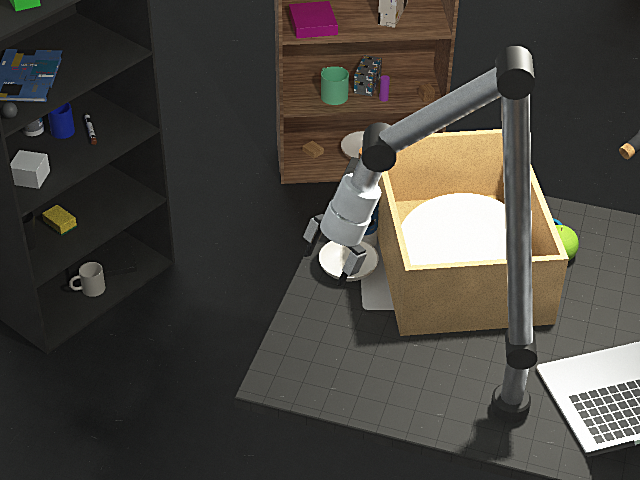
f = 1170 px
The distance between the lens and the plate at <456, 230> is 2.34 m.
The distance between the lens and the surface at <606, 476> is 1.97 m.
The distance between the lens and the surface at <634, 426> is 2.04 m.
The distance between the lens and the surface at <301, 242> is 3.77 m.
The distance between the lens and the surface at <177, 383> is 3.32 m.
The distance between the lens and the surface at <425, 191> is 2.49 m.
